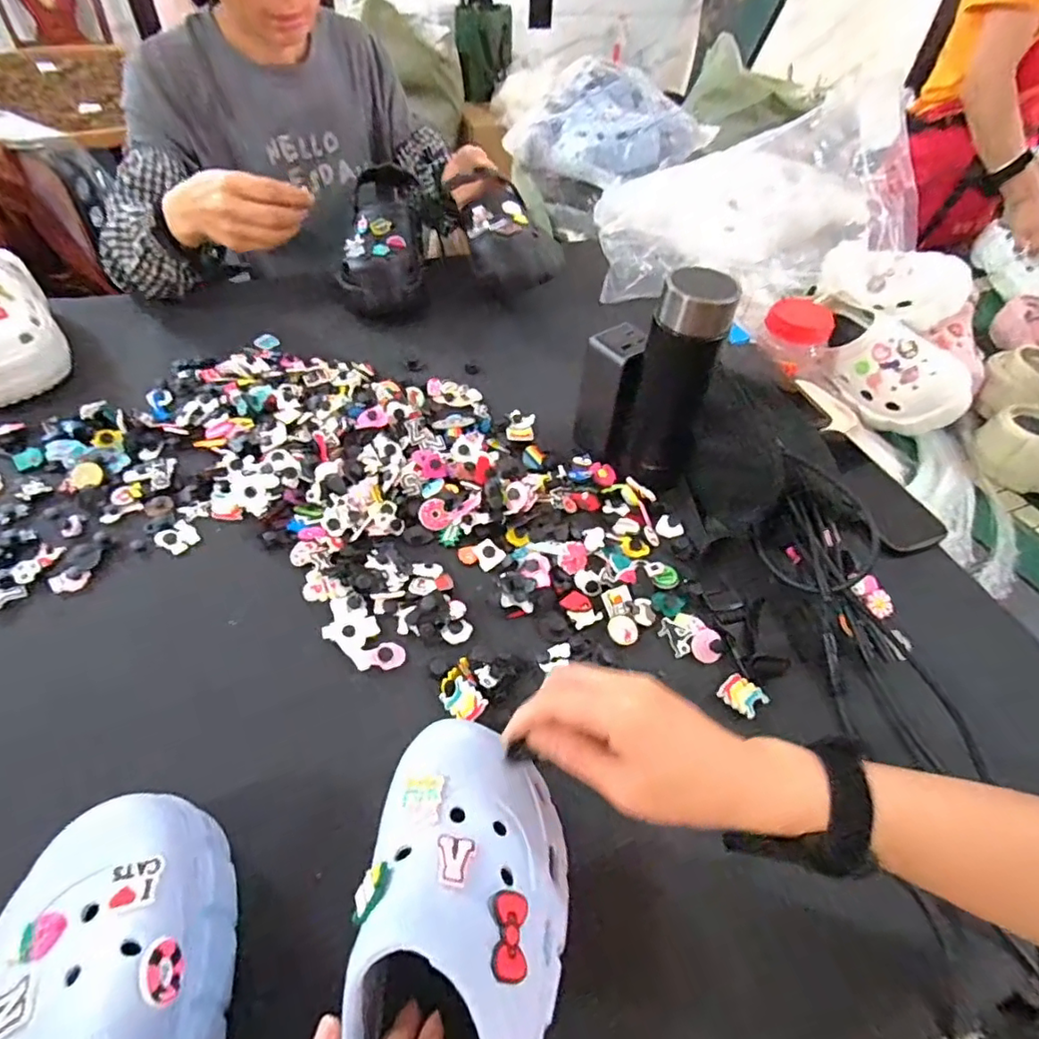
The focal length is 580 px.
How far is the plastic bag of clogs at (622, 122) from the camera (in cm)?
111.6
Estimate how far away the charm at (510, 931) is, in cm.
27.2
